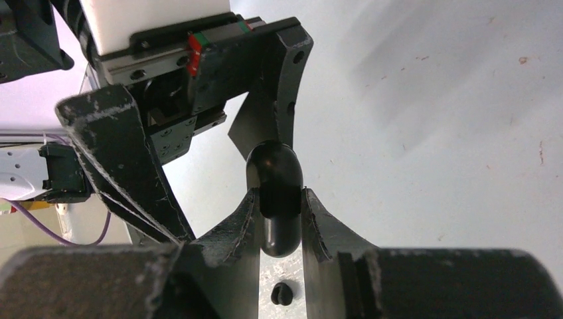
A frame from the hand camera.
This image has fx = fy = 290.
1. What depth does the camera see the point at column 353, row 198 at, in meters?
0.248 m.
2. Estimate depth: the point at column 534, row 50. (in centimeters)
16.9 cm.
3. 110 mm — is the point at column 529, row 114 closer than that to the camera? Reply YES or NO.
NO.
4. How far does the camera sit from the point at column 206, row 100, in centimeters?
15.0 cm.
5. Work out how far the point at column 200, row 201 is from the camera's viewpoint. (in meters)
0.395 m.
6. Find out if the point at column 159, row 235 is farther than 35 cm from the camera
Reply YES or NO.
NO.
